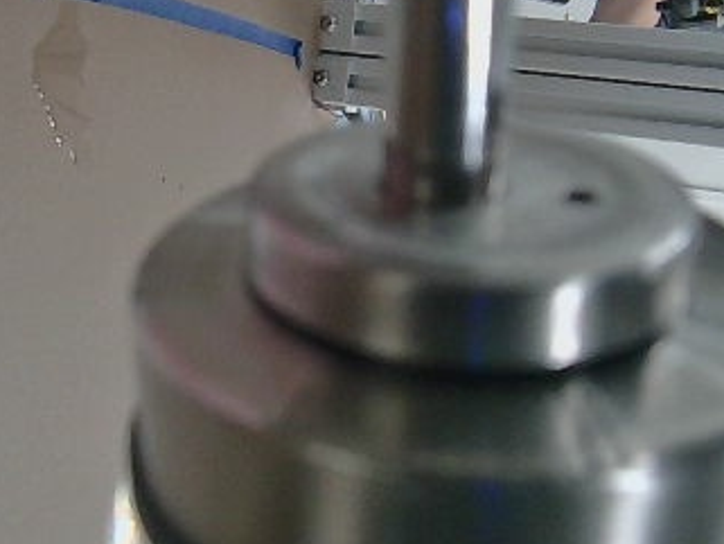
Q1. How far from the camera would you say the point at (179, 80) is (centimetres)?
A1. 46.0 centimetres.

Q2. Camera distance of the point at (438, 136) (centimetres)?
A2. 16.3 centimetres.

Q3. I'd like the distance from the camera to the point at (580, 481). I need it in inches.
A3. 5.8 inches.

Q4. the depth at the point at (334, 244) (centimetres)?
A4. 15.8 centimetres.

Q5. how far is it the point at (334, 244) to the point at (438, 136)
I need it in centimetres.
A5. 2.4 centimetres.

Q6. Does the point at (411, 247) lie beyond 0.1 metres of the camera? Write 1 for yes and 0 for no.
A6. 1

